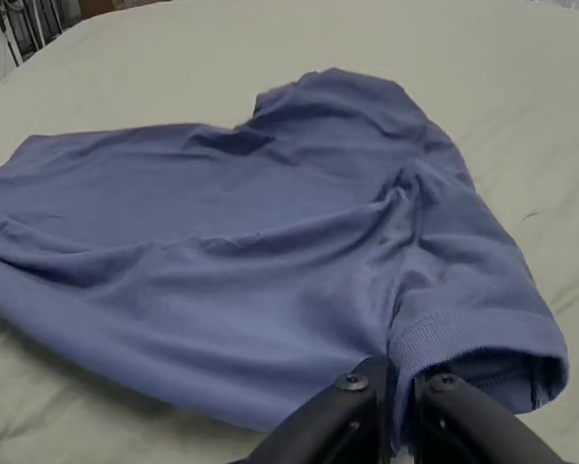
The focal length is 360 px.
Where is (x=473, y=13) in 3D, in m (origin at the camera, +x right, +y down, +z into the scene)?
(0.345, -0.452, 0.565)

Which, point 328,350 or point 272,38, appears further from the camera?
point 272,38

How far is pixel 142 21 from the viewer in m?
0.870

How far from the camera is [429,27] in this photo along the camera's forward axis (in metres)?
0.525

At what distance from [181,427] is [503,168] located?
0.339m

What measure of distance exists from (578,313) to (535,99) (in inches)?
11.68

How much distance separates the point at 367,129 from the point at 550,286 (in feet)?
0.705

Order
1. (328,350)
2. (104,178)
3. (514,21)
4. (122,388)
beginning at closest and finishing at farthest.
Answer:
(328,350)
(122,388)
(104,178)
(514,21)

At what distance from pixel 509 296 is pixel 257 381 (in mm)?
116

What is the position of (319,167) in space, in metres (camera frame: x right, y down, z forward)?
(0.026, -0.056, 0.310)

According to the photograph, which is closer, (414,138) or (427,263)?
(427,263)

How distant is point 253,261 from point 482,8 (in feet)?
2.483

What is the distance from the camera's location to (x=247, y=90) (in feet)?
1.494

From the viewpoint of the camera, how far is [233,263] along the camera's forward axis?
202 mm

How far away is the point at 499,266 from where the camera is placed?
0.448ft

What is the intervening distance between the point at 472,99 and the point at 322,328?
344 mm

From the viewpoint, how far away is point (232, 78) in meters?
0.489

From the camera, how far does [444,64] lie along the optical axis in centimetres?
42.6

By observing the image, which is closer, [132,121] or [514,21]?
[132,121]

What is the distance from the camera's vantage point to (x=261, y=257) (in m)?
0.204

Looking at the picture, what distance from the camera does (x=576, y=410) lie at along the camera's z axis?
151 mm

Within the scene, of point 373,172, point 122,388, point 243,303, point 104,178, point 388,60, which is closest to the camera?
point 243,303

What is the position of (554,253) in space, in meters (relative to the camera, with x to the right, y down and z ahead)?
(0.199, 0.020, 0.218)
